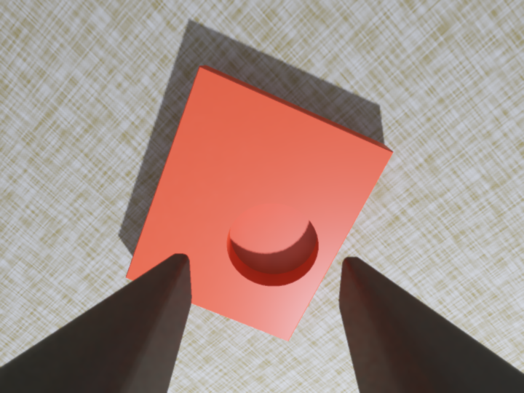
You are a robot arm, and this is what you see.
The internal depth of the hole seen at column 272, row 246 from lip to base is 12 millimeters.
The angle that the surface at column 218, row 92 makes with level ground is 0°.
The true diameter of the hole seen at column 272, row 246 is 42 millimeters.
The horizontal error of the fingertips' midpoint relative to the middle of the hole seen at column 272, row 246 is 20 millimeters.
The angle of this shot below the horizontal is 71°.
